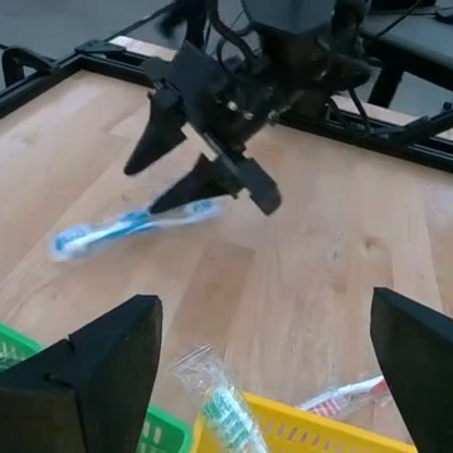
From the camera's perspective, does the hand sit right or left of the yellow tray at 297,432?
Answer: left
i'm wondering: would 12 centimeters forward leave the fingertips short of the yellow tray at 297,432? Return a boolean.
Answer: False
